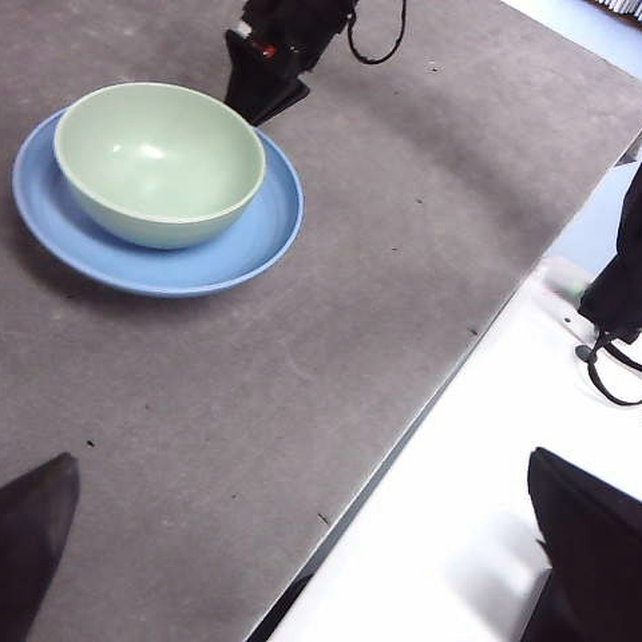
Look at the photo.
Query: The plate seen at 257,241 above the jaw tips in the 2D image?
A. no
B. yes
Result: B. yes
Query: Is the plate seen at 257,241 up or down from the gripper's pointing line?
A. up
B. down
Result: B. down
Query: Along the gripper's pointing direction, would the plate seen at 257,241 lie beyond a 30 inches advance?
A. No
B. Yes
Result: A. No
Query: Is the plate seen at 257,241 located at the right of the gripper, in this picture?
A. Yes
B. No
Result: B. No
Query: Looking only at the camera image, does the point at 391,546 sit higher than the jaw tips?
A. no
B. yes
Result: A. no
